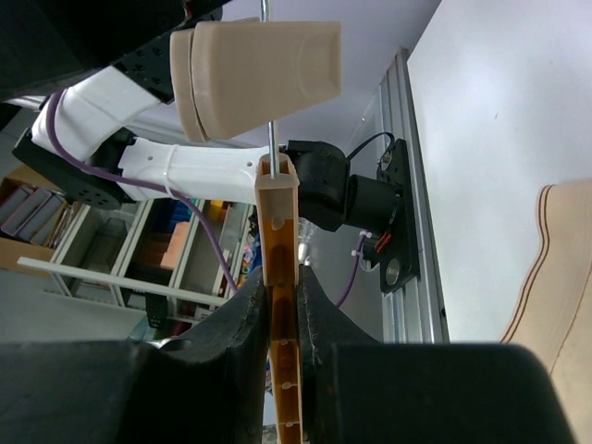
- the spot at pixel (79,216) range from camera: 128 cm
- the spot at pixel (383,111) depth from viewpoint: 59 cm
- depth to the spot at pixel (390,429): 3 cm
- depth at the spot at pixel (253,349): 7 cm
- dist the spot at pixel (390,429) to the spot at pixel (556,40): 32 cm
- depth of the spot at pixel (556,40): 26 cm
- estimated depth of the spot at pixel (164,255): 134 cm
- the spot at pixel (235,320) z distance from camera: 9 cm
